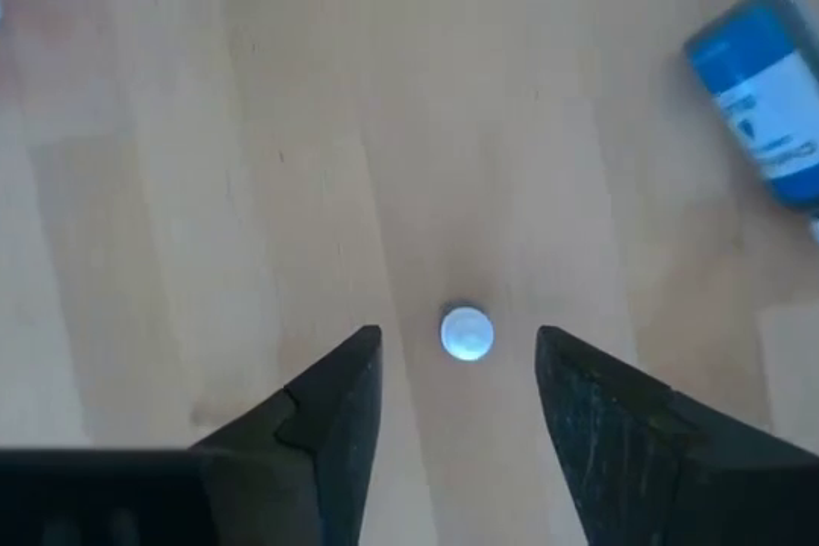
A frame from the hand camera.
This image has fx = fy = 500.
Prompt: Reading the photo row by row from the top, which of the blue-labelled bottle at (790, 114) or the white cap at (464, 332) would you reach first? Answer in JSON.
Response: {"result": "the blue-labelled bottle"}

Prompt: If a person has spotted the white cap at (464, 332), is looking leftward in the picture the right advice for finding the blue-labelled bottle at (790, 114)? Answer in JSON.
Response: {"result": "no"}

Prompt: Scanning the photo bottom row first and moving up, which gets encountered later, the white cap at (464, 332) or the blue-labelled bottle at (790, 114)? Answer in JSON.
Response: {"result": "the blue-labelled bottle"}

